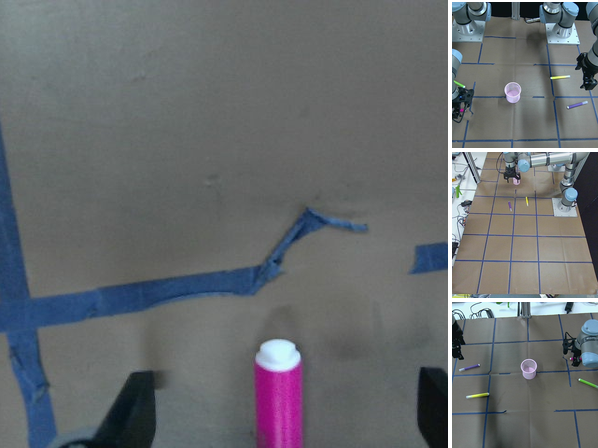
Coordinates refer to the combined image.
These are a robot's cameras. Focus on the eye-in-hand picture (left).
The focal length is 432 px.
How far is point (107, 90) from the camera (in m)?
0.135
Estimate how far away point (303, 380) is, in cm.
15.5
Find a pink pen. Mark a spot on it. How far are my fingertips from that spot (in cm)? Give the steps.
Where the fingertips would meet: at (284, 383), depth ≈ 16.0 cm
Pink pen: at (278, 396), depth ≈ 14.3 cm
Ahead = object depth - fingertip depth = 14.3 - 16.0 = -1.7 cm
Right of the fingertips ≈ -0.3 cm
Down from the fingertips ≈ -0.2 cm
Total distance = sqrt(ahead^2 + right^2 + down^2) = sqrt((-1.7)^2 + (-0.3)^2 + (-0.2)^2) = 1.7 cm
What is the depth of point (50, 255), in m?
0.140
